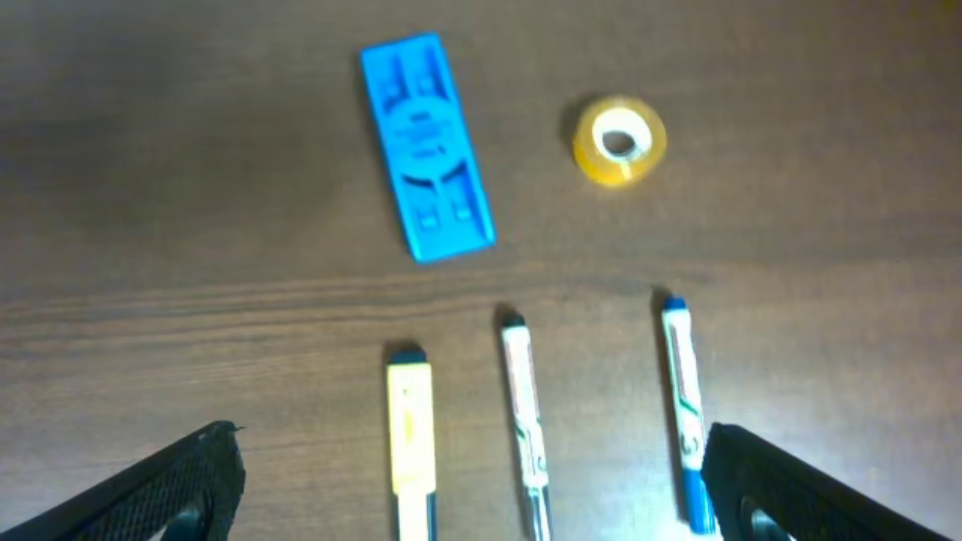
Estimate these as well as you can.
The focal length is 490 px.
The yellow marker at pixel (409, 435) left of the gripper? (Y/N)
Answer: Y.
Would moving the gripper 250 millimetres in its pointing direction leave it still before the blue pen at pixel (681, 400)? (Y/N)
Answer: N.
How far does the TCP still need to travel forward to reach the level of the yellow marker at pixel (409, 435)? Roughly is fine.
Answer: About 15 centimetres.
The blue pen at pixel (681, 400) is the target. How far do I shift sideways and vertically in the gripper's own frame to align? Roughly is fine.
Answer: 12 centimetres to the right and 12 centimetres down.
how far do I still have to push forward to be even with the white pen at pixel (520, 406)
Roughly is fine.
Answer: About 16 centimetres.
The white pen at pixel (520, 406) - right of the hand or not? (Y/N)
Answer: Y.
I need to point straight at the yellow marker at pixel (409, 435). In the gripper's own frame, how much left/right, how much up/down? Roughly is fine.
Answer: 4 centimetres to the left and 14 centimetres down.
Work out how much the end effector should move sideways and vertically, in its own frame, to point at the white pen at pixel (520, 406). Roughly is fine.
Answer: 3 centimetres to the right and 13 centimetres down.
